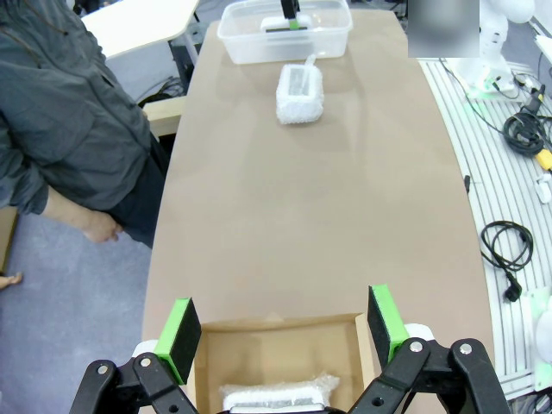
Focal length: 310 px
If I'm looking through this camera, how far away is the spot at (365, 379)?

34.4 centimetres

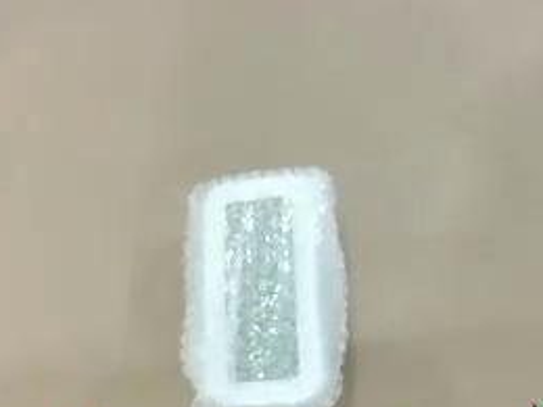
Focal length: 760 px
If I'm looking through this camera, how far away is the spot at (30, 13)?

67.0 centimetres

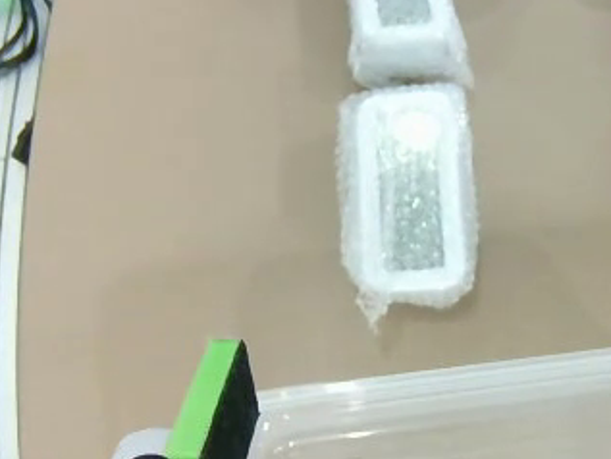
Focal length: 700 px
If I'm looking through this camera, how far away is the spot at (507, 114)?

53.3 centimetres

